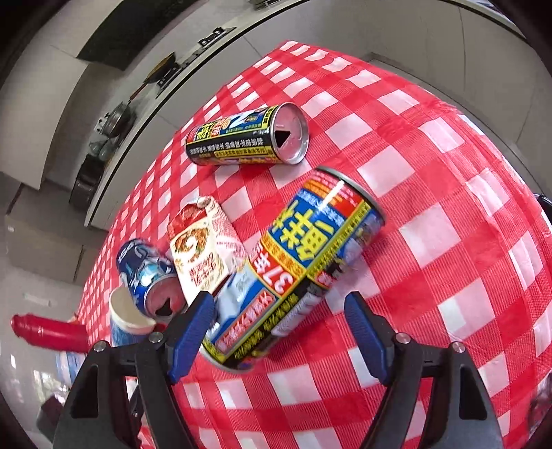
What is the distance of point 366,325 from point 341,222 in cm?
4.9

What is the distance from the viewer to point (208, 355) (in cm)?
11.2

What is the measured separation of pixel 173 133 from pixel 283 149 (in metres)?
1.48

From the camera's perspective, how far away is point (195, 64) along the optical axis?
914 millimetres

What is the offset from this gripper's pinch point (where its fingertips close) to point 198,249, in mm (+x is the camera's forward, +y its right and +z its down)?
(43, -68, -26)

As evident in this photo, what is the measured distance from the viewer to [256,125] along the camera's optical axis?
0.475 ft

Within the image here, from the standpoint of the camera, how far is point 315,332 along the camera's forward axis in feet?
0.42

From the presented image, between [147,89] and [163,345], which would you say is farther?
[147,89]

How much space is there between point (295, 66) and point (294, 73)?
2.4 centimetres

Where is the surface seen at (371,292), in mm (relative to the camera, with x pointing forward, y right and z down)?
(119, 57, 34)

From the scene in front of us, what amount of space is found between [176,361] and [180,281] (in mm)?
105

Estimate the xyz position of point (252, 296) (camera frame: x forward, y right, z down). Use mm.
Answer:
(105, -13, 30)

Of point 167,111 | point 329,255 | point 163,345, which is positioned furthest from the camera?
point 167,111

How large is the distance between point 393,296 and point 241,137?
0.517 feet

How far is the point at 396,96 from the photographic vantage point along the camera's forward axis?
14.1 cm

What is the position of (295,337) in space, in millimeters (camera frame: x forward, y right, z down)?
(135, 12, 69)

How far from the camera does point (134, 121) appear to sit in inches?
48.20

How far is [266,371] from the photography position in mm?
137

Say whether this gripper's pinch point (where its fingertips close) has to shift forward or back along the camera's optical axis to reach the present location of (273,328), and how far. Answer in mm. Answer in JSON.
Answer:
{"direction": "back", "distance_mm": 24}

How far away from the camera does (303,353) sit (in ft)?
0.42

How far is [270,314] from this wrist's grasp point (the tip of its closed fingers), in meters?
0.03

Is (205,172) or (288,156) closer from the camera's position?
(288,156)

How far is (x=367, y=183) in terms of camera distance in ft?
0.45

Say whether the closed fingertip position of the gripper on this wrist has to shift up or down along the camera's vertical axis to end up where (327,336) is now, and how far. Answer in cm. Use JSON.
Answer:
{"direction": "down", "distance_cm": 2.7}

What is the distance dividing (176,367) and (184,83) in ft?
4.84

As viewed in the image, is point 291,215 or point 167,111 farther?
point 167,111

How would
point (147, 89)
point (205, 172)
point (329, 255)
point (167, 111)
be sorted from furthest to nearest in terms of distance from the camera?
point (147, 89) > point (167, 111) > point (205, 172) > point (329, 255)
